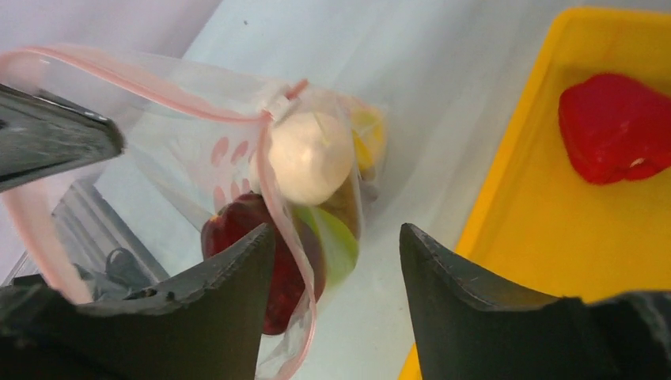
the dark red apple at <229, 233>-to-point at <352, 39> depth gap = 26.8 cm
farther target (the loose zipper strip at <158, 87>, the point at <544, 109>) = the point at <544, 109>
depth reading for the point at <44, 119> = 12.7 cm
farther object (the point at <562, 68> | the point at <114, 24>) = the point at <114, 24>
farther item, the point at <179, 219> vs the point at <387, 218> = the point at <179, 219>
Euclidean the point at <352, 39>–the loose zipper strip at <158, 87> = 38.6 cm
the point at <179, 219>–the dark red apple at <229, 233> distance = 33.9 cm
